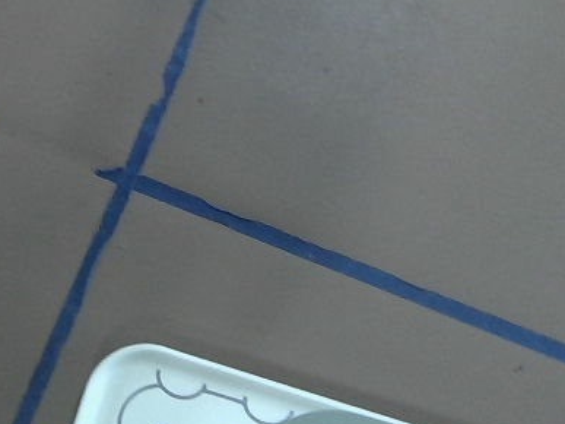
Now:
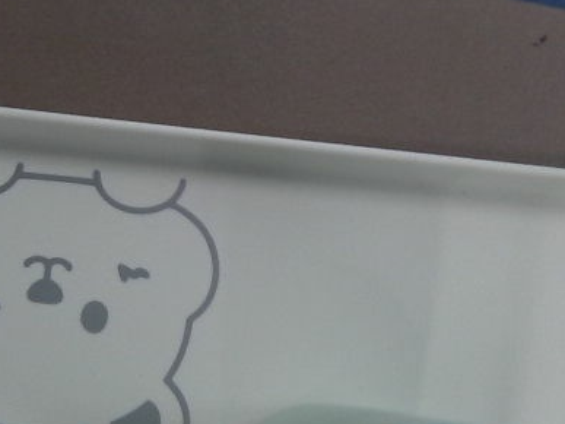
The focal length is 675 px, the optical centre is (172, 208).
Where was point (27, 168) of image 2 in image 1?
[208, 388]
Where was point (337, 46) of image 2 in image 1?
[396, 350]
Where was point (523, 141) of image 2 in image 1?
out of view
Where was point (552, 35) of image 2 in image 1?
[526, 368]
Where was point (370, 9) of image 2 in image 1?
[419, 332]
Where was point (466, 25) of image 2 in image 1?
[474, 352]
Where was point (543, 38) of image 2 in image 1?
[520, 368]
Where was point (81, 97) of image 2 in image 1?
[244, 351]
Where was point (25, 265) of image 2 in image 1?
out of view
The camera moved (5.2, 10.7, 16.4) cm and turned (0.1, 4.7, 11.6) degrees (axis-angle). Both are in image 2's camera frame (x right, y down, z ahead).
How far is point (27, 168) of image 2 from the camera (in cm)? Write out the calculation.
Match in image 1: (208, 388)
Lens distortion: small
Corrected for the turn = (208, 388) rotated by (-0.1, -4.7, -11.6) degrees = (188, 383)
Disparity in y = 383 - 168 = 215 px
Pixels from centre = 383 - 208 = 175 px
Depth = (focal length · move down - pixels from centre · move ahead) / disparity = (675 · 10.7 - 175 · 16.4) / 215 = (7222.5 - 2870) / 215 = 4352.5 / 215 = 20.2 cm
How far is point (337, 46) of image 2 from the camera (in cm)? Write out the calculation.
Match in image 1: (396, 350)
Lens distortion: small
Corrected for the turn = (396, 350) rotated by (-0.1, -4.7, -11.6) degrees = (360, 306)
Disparity in y = 306 - 46 = 260 px
Pixels from centre = 306 - 208 = 98 px
Depth = (focal length · move down - pixels from centre · move ahead) / disparity = (675 · 10.7 - 98 · 16.4) / 260 = (7222.5 - 1607.2) / 260 = 5615.3 / 260 = 21.6 cm
